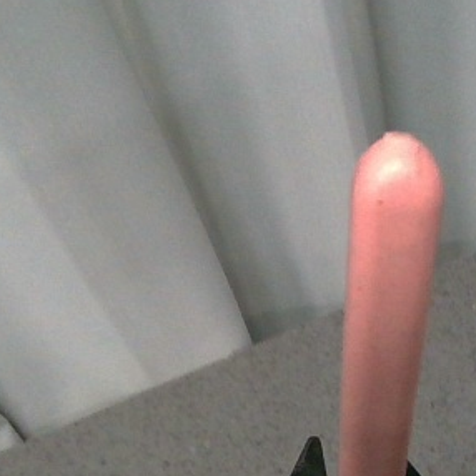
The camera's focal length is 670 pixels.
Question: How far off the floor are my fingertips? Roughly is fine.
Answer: The tips are 26cm up.

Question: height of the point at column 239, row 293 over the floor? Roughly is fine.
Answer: Its height is 2cm.

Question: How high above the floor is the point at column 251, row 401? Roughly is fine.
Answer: Its height is 0cm.

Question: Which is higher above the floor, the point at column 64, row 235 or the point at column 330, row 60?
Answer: It's the point at column 330, row 60.

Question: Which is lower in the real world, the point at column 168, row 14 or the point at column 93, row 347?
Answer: It's the point at column 93, row 347.

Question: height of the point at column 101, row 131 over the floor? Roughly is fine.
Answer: Its height is 19cm.

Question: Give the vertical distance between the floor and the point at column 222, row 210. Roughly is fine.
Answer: Its height is 9cm.

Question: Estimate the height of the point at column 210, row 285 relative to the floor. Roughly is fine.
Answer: Its height is 6cm.

